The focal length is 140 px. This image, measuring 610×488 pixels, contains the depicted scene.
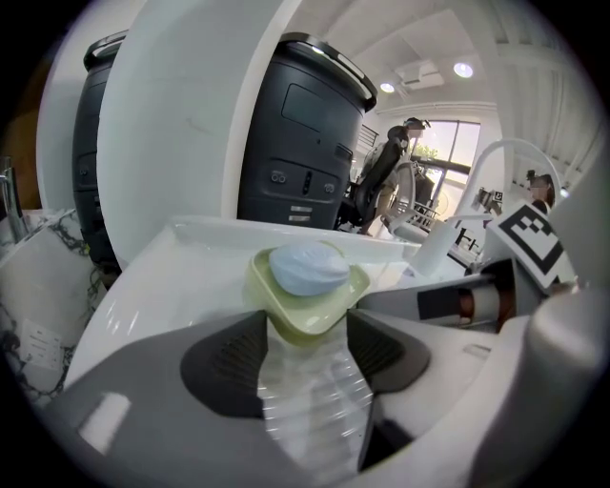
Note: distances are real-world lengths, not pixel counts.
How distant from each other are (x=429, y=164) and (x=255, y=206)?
18.449 ft

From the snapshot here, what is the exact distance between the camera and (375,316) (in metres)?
0.07

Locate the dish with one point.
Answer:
[307,303]

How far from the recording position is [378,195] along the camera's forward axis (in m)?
1.12

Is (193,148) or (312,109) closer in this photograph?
(193,148)

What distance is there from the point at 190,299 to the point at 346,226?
1.36 meters

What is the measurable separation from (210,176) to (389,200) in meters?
1.40

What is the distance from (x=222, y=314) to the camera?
93mm

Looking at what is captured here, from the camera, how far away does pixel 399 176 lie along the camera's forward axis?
1.02 m

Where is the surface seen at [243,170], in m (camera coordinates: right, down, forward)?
(-0.199, -0.222, 0.394)

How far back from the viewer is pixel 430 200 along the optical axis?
219.9 cm

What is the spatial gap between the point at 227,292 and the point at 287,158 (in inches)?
17.80

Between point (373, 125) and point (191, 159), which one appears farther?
point (373, 125)

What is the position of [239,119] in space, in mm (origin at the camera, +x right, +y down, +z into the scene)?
(-96, -173, 154)

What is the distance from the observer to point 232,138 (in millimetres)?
144

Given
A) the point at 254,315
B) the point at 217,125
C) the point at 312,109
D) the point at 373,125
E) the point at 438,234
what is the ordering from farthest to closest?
the point at 373,125 > the point at 312,109 > the point at 438,234 > the point at 217,125 > the point at 254,315

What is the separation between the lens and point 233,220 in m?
0.17

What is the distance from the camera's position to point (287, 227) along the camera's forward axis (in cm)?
19.3
